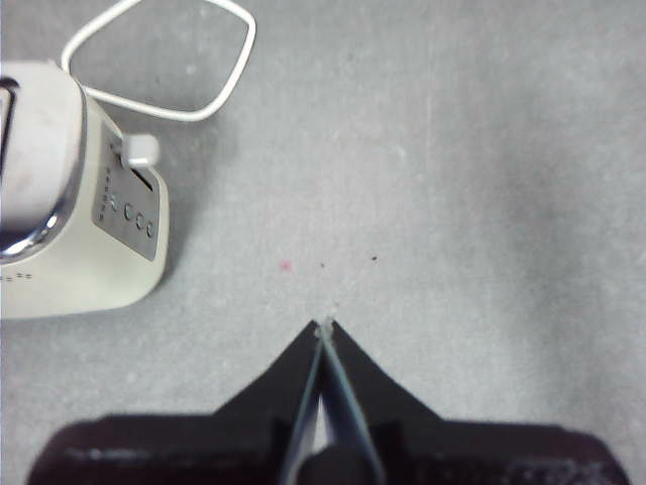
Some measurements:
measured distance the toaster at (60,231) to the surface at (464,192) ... 0.361m
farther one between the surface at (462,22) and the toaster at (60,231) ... the surface at (462,22)
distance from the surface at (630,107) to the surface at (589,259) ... 0.183m
